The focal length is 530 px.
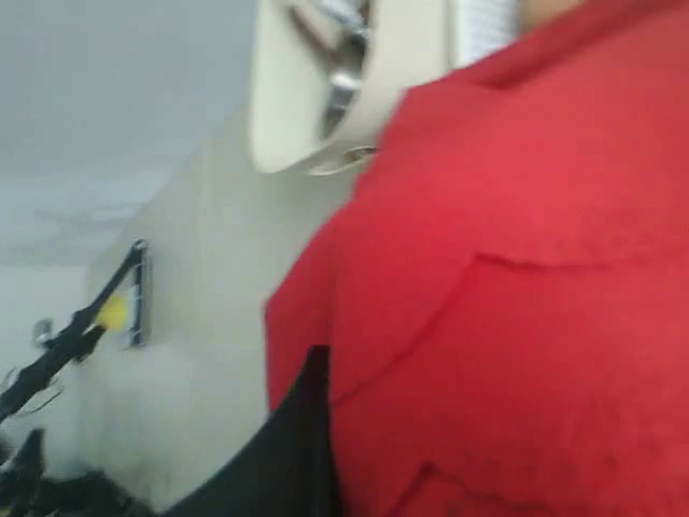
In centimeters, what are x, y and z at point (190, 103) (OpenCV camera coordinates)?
(-25.3, -22.2, 88.6)

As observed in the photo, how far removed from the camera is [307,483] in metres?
0.068

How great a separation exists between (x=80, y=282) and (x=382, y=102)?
185.7 cm

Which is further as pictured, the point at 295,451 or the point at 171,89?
the point at 171,89

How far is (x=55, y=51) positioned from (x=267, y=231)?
377 mm

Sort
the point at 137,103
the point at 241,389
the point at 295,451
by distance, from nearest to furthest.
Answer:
the point at 295,451, the point at 241,389, the point at 137,103

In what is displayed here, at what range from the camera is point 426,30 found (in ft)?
1.190

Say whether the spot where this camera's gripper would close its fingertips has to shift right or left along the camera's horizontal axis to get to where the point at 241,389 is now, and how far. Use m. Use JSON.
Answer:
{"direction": "left", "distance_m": 0.146}

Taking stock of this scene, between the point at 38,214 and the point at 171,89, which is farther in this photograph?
the point at 38,214

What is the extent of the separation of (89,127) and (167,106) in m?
0.165

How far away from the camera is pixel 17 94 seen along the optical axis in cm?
82.6

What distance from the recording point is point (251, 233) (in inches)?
30.14

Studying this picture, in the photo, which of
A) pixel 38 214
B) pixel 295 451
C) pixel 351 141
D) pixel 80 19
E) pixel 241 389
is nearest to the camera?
pixel 295 451

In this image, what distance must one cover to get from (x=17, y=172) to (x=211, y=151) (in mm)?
476

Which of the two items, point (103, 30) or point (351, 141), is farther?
point (103, 30)

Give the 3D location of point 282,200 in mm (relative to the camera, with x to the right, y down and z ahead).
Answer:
(-78, -48, 693)

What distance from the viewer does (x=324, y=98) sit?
51.2cm

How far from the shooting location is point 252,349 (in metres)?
0.736

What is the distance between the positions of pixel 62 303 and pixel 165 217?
100.4 centimetres

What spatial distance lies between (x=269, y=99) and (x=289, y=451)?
1.444 feet

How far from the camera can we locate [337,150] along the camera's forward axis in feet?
1.245

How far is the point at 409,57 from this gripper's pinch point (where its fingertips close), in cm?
28.0

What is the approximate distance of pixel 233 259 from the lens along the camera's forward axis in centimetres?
81.5

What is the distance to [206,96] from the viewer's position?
0.865 m

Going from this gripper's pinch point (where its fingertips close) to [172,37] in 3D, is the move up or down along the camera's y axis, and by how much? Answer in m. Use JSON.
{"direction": "up", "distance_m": 0.300}

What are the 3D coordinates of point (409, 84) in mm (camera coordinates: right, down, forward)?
(45, -102, 354)

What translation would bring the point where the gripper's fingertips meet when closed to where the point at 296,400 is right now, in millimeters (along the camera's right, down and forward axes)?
(-9, -6, -29)
